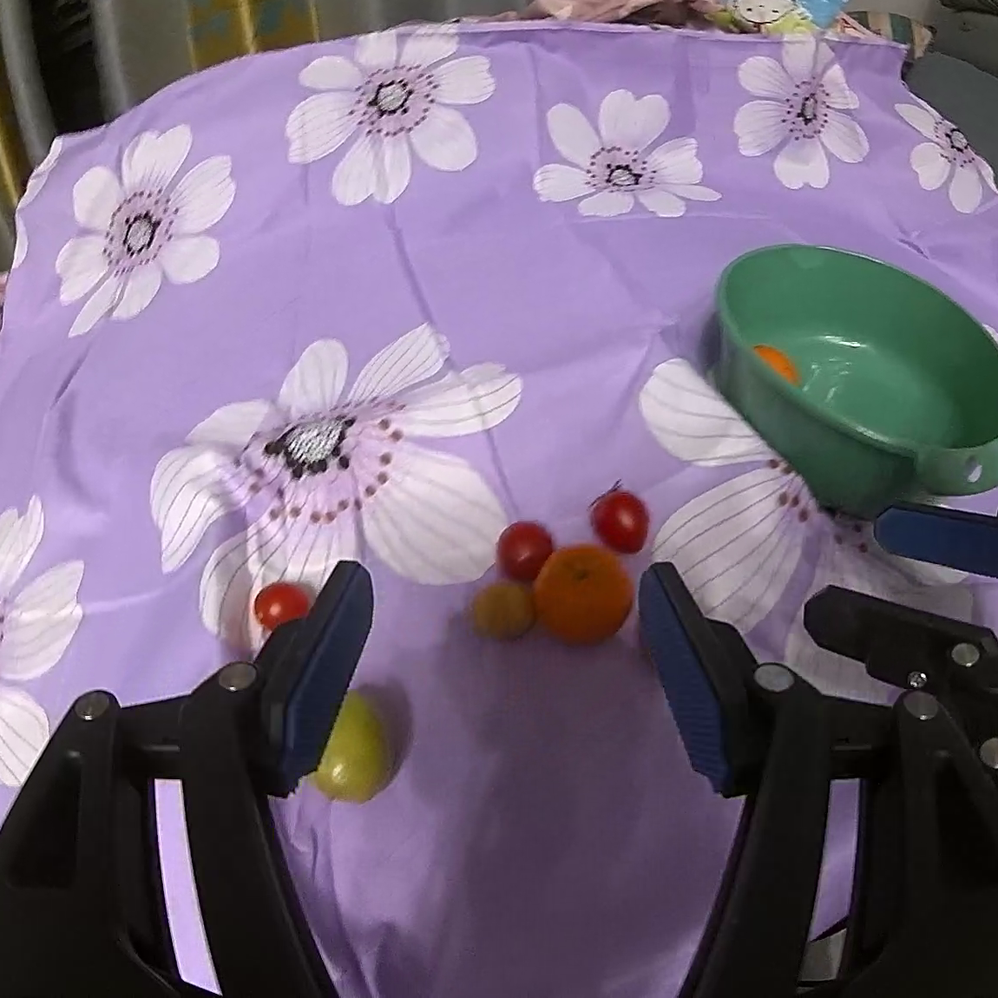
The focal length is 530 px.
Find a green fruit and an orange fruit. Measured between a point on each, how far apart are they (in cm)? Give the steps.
Green fruit: at (353, 772), depth ≈ 15.7 cm
Orange fruit: at (585, 592), depth ≈ 20.1 cm
Offset in the image plane ≈ 10.4 cm
Depth offset = 20.1 − 15.7 = 4.4 cm
Straight-line distance = √(offset in the image plane² + depth offset²) = √(10.4² + 4.4²) = 11.3 cm
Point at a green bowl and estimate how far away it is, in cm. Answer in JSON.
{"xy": [902, 404], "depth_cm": 30.1}
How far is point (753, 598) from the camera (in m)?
0.22
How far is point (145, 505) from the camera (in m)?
0.27
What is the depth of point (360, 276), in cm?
44.0
